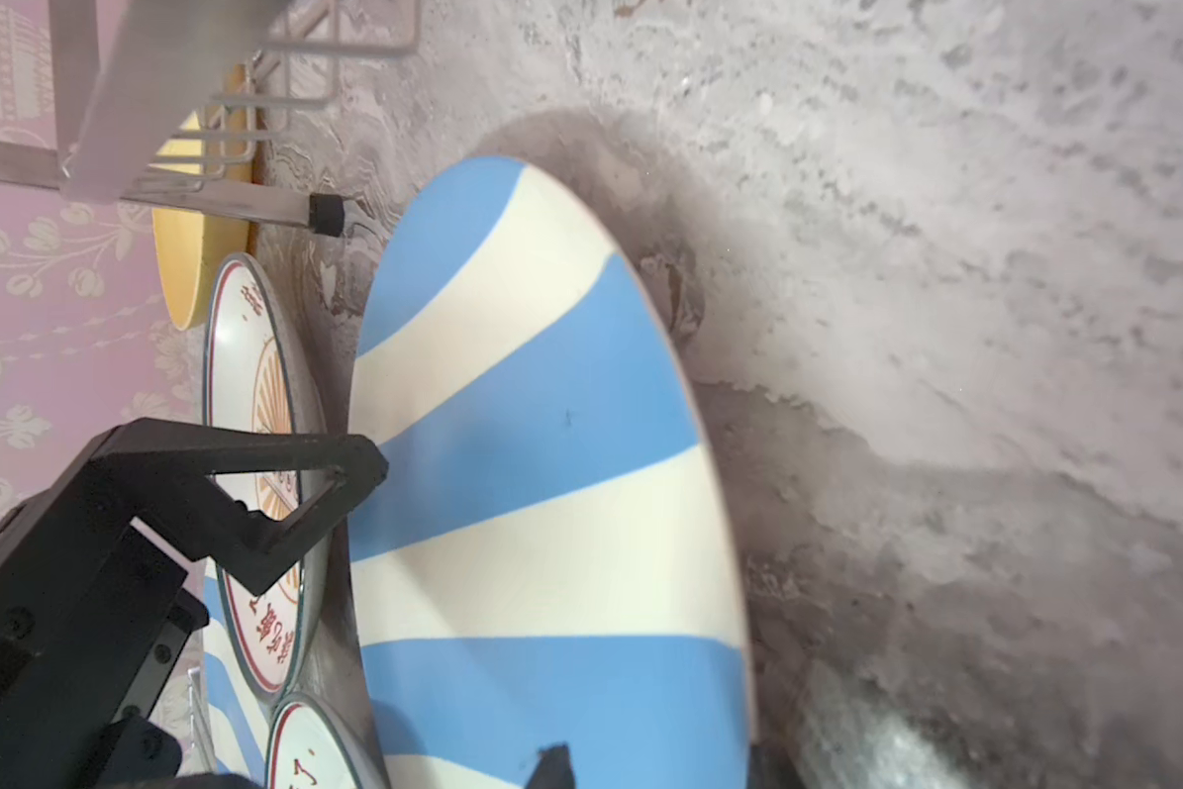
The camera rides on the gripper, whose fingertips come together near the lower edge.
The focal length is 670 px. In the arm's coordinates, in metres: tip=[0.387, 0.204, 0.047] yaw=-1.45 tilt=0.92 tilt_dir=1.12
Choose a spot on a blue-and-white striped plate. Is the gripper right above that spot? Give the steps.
Blue-and-white striped plate: pixel (543, 560)
Spot straight below the gripper: (791, 704)
Offset right in the picture ≈ -0.066 m
Offset up in the picture ≈ 0.013 m
Picture right, in the arm's axes = (cos(yaw), sin(yaw)) = (cos(-1.45), sin(-1.45)) = (0.121, -0.993)
Picture up, in the arm's axes = (-sin(yaw), cos(yaw)) = (0.993, 0.121)
Move = offset right × picture right + offset up × picture up = -0.066 × (0.121, -0.993) + 0.013 × (0.993, 0.121) = (0.005, 0.067) m
Goal = tip + move = (0.387, 0.204) + (0.005, 0.067) = (0.392, 0.271) m
Distance to move = √(0.005² + 0.067²) = 0.067 m
Lined up (within 0.02 m)? 0.067 ≥ 0.02, so no
